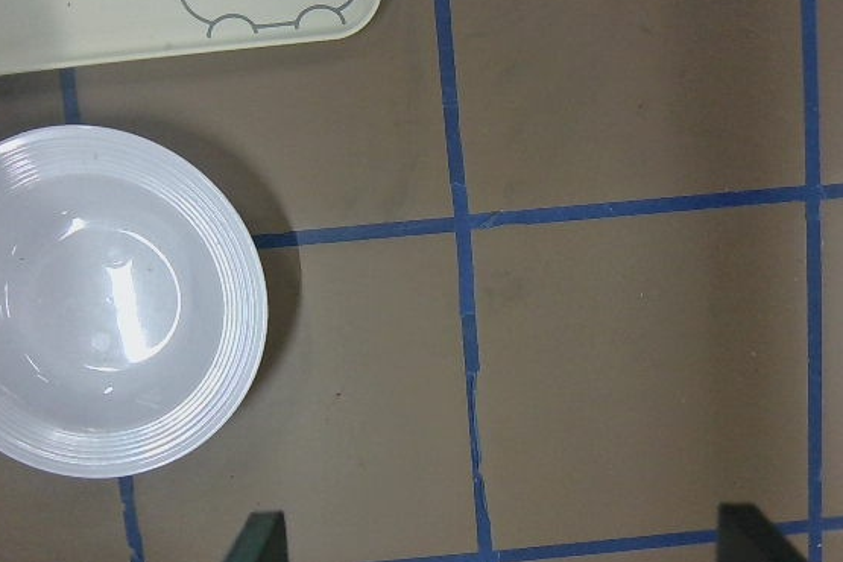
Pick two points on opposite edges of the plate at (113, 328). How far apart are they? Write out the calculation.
Real size ≈ 22.3 cm
Opposite edges: (111, 129), (111, 476)
Apparent size = 476 − 129 = 347 px
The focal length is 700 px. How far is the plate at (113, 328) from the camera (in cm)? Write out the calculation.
Distance = focal length × real size ÷ apparent size = 700 × 22.3 ÷ 347 = 45.0 cm
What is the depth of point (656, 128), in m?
0.47
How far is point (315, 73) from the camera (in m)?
0.45
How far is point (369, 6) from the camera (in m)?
0.45
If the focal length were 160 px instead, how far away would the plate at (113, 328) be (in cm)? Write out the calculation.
Distance = focal length × real size ÷ apparent size = 160 × 22.3 ÷ 347 = 10.3 cm
